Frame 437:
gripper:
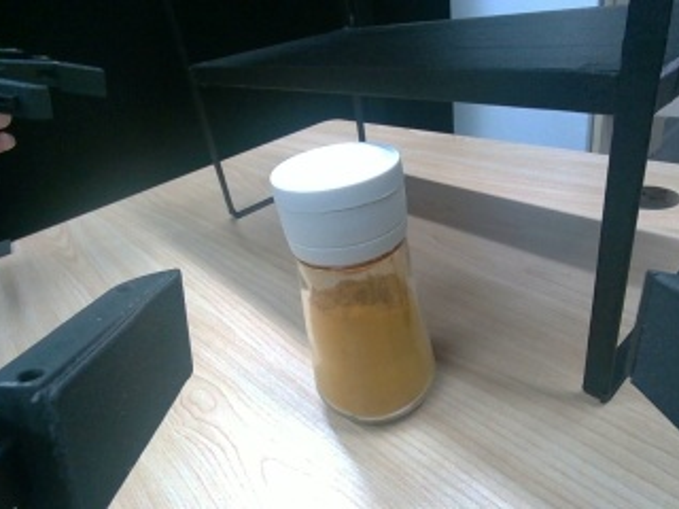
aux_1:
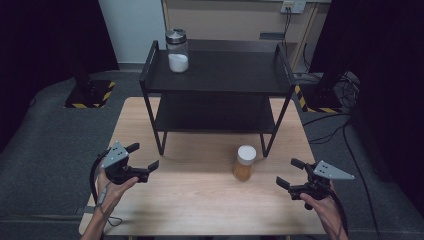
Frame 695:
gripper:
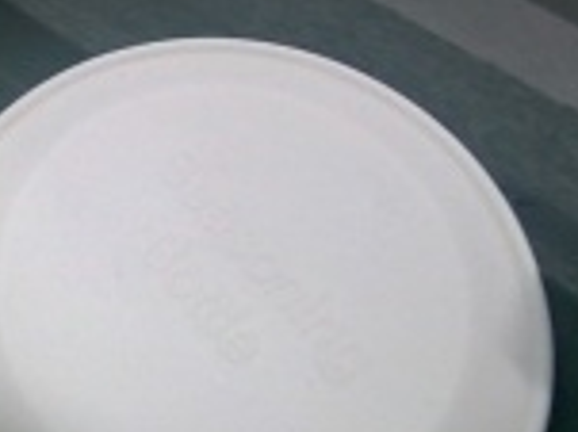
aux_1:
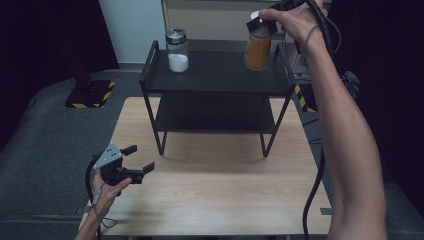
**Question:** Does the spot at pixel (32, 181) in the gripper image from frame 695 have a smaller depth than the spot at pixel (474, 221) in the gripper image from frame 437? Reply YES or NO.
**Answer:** YES

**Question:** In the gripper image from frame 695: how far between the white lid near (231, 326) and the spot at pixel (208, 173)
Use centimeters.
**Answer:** 1.9

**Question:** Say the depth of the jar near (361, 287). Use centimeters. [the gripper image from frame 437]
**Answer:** 24.7

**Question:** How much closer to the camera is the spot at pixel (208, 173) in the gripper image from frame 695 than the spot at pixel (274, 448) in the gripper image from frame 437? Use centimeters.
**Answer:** 19.7

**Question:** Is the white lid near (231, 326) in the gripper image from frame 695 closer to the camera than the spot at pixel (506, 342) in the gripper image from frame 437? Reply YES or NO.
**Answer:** YES

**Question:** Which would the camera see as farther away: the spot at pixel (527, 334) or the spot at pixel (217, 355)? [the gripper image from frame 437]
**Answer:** spot at pixel (217, 355)

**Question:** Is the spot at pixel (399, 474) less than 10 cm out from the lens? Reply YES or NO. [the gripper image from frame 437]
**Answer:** NO

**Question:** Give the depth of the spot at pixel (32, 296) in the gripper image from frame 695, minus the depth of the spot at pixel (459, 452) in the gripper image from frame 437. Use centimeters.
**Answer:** -17.9

